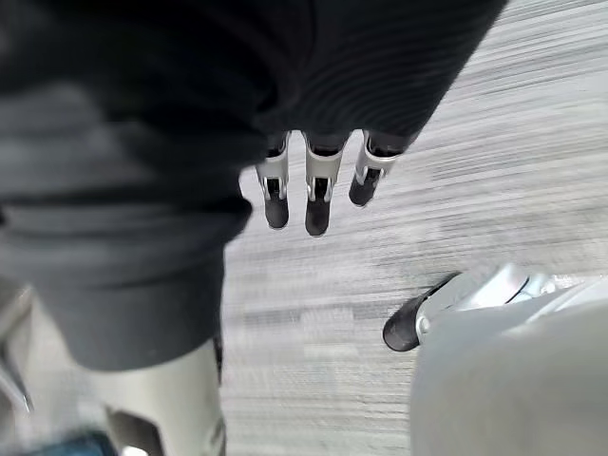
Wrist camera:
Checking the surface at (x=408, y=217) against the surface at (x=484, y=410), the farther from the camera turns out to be the surface at (x=408, y=217).
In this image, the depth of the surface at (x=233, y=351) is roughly twenty-four inches.
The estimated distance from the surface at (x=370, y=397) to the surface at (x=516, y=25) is thirty inches.
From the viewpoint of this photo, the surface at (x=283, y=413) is twenty-two inches away.
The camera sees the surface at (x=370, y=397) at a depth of twenty inches.
